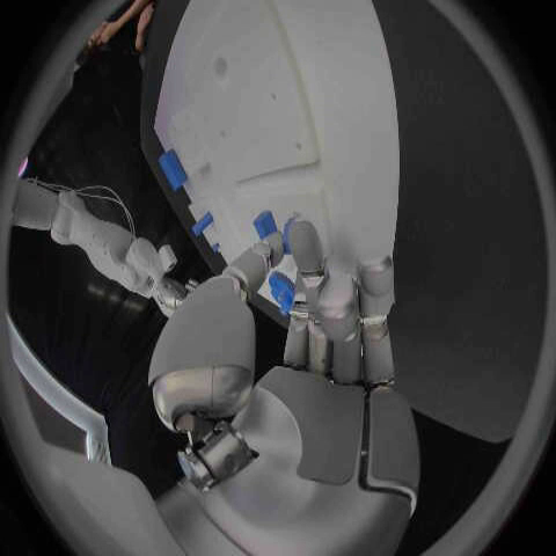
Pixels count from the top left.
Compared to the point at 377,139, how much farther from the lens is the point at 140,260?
22.1 centimetres
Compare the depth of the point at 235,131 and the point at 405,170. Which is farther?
the point at 235,131
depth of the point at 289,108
7.4 centimetres
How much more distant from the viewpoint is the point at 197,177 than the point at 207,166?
4.3 centimetres
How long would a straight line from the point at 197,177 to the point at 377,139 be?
25.5 centimetres
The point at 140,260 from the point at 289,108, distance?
40.2 centimetres
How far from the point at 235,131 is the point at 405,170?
13.0 centimetres
